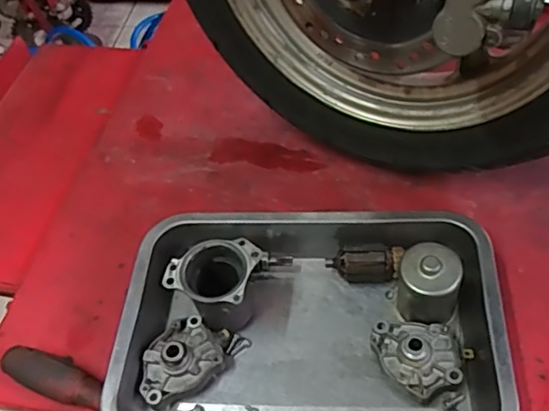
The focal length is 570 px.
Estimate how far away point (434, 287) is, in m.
0.455
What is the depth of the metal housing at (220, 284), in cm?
49.8
